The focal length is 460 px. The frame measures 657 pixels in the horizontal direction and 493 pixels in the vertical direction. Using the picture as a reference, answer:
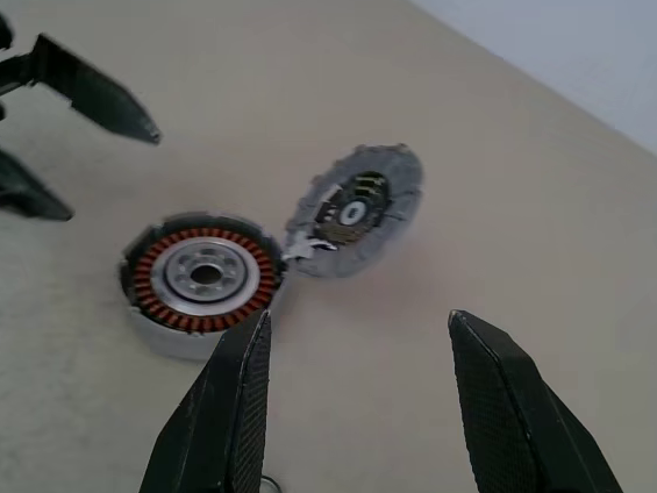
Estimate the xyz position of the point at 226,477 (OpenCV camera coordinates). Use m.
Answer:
(-0.014, 0.031, 0.060)

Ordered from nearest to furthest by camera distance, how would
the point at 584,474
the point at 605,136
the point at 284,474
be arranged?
the point at 584,474
the point at 284,474
the point at 605,136

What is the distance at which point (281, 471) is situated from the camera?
196 millimetres

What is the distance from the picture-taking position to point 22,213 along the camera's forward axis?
0.569ft

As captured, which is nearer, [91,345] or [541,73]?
[91,345]

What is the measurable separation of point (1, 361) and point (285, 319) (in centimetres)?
13.9

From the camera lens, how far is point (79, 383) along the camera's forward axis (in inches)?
8.07

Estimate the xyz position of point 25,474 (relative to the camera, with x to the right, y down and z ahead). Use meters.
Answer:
(-0.121, 0.091, 0.173)

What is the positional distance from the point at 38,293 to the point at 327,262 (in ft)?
0.51

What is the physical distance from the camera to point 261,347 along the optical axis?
0.288 ft

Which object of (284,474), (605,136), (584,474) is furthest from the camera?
(605,136)

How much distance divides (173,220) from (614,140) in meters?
0.51

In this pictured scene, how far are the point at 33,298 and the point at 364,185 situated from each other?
0.609ft

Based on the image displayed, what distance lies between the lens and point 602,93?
529 millimetres

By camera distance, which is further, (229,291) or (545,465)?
(229,291)

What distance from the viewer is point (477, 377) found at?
0.282 feet

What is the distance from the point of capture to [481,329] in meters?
0.09

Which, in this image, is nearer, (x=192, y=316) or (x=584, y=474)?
(x=584, y=474)

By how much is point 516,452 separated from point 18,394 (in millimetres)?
214

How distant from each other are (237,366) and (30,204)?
14.0 centimetres

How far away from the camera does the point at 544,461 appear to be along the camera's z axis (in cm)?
6.3

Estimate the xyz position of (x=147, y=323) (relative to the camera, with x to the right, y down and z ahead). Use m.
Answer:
(-0.088, 0.037, 0.216)

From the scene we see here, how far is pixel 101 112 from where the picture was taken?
21.9cm
